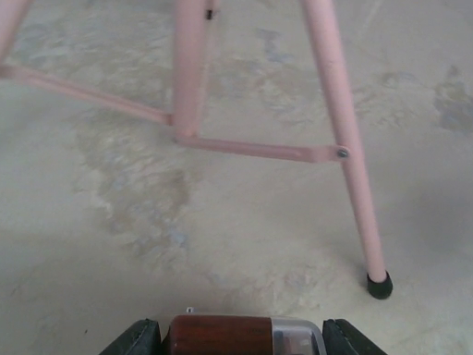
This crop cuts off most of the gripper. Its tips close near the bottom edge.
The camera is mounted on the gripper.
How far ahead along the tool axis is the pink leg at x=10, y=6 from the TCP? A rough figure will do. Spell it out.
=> eleven centimetres
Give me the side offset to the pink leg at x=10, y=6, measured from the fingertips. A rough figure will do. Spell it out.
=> left by ten centimetres
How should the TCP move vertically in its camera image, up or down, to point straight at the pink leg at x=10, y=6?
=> up
